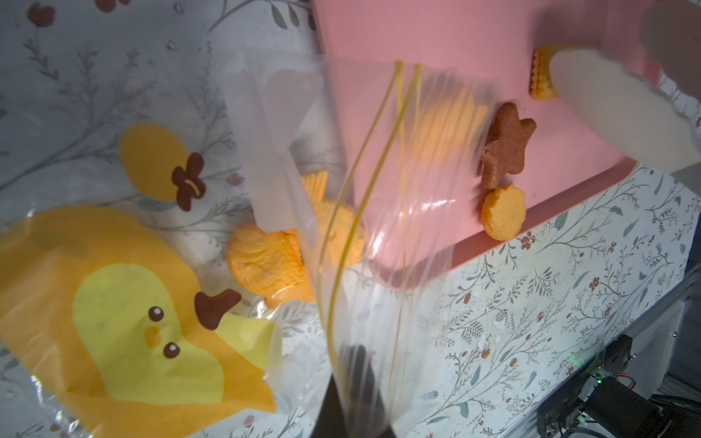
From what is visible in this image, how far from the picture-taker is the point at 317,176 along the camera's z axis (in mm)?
122

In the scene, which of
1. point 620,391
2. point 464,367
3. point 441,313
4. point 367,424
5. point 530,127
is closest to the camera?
point 367,424

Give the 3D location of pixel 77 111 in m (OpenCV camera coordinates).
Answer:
(-0.109, -0.040, 0.098)

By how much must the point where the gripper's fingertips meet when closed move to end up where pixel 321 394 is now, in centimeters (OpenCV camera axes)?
(-2.2, 7.2, 8.8)

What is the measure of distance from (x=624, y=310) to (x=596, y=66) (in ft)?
1.29

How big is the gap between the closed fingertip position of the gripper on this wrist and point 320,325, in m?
0.08

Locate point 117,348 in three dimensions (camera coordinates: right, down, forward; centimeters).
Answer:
(-10.8, 5.6, 11.3)

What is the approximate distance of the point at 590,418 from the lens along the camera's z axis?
352 mm

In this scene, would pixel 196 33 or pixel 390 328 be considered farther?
pixel 390 328

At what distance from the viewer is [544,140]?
0.20 meters

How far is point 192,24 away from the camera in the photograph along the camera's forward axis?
0.10 metres

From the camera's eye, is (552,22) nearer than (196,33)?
No

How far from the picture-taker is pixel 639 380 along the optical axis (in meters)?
0.41

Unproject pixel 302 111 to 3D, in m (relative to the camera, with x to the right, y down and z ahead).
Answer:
(-0.025, -0.051, 0.125)

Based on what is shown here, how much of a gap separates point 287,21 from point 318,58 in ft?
0.07

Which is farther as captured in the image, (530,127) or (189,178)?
(530,127)

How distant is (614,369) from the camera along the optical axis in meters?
0.38

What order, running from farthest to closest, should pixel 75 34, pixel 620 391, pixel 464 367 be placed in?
pixel 620 391, pixel 464 367, pixel 75 34

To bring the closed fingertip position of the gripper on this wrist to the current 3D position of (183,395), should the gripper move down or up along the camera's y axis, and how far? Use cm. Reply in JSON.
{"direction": "down", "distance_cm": 3.6}

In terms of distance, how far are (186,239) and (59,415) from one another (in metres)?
0.10

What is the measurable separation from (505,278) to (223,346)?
0.24 m

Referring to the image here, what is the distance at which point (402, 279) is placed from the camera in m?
0.18

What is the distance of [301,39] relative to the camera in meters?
0.12

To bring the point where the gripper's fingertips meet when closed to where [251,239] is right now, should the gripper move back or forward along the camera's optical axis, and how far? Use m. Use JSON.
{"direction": "forward", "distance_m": 0.029}

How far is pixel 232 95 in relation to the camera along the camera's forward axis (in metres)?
0.12

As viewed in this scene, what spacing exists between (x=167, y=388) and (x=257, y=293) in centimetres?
6.2

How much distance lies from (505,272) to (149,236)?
0.884ft
